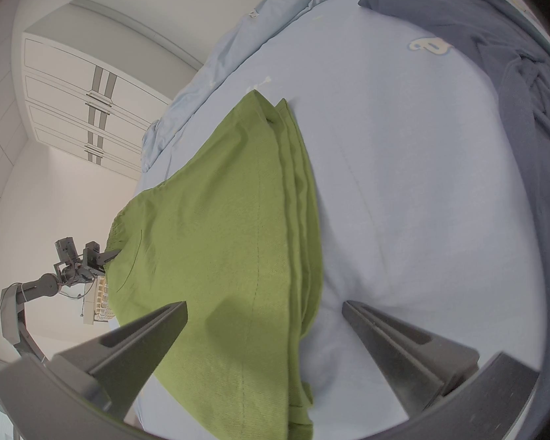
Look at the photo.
- the spot at (x=277, y=123) depth (from camera) (centimetres): 14.6
- the spot at (x=279, y=85) depth (from camera) (centimetres): 17.9
- the spot at (x=203, y=248) depth (from camera) (centimetres): 13.0
- the spot at (x=393, y=143) depth (from camera) (centimetres): 8.4
- the spot at (x=229, y=288) depth (from camera) (centimetres): 9.6
- the spot at (x=306, y=222) depth (from camera) (centimetres): 9.8
- the spot at (x=169, y=213) z-depth (centimetres): 19.3
